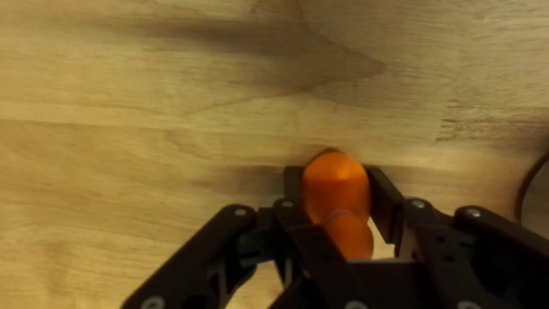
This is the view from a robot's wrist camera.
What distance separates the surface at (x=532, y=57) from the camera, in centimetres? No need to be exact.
15
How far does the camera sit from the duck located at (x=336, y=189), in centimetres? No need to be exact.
15
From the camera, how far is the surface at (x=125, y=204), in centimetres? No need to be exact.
18
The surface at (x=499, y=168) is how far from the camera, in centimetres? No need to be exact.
16
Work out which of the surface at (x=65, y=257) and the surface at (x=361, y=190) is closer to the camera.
surface at (x=361, y=190)
